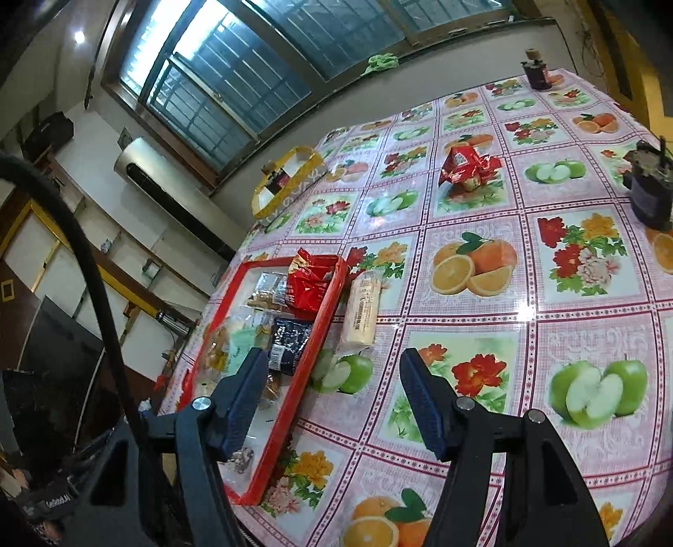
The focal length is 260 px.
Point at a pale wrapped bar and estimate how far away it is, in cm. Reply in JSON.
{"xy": [360, 314], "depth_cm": 25.1}
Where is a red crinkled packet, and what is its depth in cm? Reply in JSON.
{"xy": [465, 166], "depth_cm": 23.8}
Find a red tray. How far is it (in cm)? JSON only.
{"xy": [295, 396], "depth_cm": 22.4}
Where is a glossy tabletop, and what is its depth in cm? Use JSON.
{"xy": [526, 295], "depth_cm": 16.7}
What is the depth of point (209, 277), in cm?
221.0
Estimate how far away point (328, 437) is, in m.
0.204
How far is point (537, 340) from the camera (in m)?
0.143
